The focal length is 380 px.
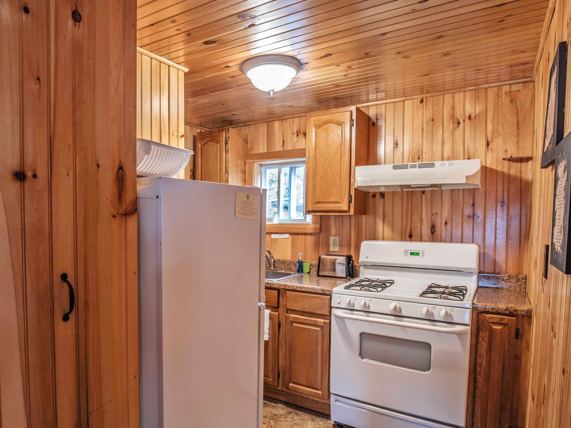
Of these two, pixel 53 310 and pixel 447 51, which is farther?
pixel 447 51

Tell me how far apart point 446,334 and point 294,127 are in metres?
2.19

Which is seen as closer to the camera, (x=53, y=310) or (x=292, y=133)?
(x=53, y=310)

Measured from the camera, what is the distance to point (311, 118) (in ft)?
10.4

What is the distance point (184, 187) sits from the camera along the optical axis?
1.38 m

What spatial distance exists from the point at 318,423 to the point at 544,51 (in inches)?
102

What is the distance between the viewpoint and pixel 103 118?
103cm

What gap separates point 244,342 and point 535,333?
1454 mm

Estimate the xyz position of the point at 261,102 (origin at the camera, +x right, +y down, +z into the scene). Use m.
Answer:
(-0.22, -0.92, 3.19)

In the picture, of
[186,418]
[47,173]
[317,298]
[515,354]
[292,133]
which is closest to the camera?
[47,173]

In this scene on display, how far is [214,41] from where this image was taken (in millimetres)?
2097

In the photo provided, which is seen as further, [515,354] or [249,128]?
[249,128]

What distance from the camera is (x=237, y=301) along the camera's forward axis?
163cm

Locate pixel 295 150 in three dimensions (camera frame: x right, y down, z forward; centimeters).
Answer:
(7, -58, 361)

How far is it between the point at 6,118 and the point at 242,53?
66.7 inches

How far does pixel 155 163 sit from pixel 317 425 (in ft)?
7.10

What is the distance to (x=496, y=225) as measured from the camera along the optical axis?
2.92 metres

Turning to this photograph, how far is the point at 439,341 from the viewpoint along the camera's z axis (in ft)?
7.63

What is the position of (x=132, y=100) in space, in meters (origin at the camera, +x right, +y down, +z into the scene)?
(-0.51, -0.38, 1.22)

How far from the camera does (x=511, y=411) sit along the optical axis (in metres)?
2.26

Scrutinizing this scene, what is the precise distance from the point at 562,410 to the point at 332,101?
103 inches

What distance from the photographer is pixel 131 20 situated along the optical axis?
1.26 meters

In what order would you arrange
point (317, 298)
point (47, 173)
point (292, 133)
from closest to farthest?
point (47, 173) < point (317, 298) < point (292, 133)
